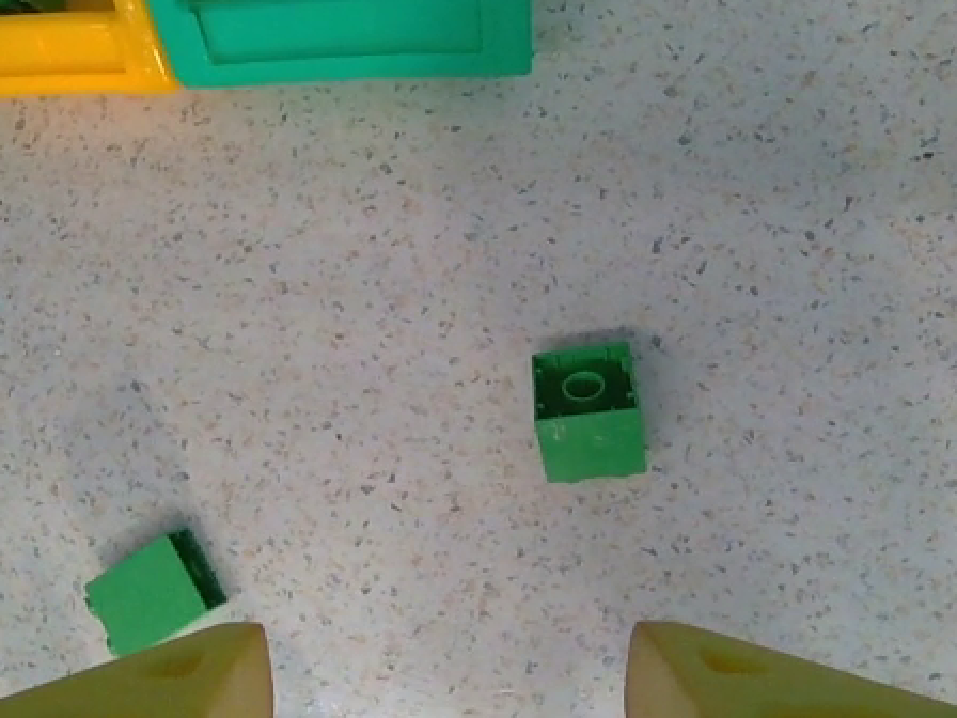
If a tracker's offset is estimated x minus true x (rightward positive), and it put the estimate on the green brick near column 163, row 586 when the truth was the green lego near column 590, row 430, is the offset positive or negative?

Negative.

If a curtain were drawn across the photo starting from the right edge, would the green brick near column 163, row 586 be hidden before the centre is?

No.

